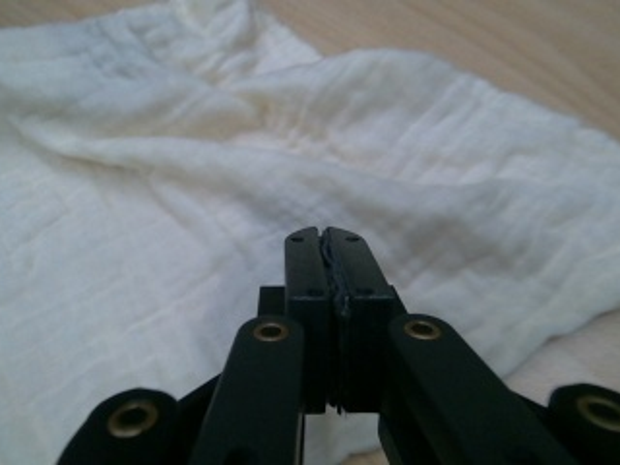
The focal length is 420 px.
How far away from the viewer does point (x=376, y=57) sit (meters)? approximately 0.18 m
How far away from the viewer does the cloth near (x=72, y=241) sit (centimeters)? approximately 15 cm
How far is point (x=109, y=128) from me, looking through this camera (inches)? approximately 7 in
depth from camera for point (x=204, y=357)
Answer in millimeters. approximately 134 mm
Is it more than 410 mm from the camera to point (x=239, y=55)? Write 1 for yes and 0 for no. 0
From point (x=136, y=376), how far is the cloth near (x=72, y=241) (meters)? approximately 0.06 m
